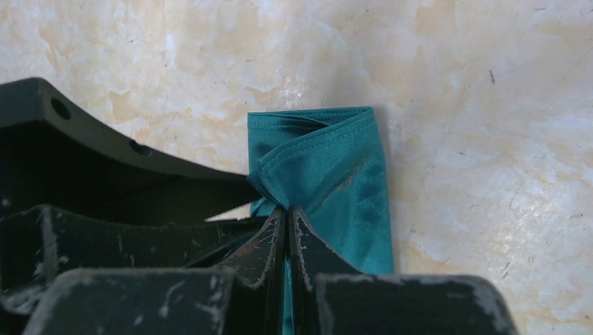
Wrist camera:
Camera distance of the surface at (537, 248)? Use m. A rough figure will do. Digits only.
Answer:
0.15
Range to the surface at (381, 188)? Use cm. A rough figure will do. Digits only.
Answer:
17
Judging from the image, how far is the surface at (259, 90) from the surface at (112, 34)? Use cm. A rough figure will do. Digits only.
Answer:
16
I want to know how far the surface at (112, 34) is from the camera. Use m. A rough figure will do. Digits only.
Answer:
0.26
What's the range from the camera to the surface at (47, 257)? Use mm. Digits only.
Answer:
66
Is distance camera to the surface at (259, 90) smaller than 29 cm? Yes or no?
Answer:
yes
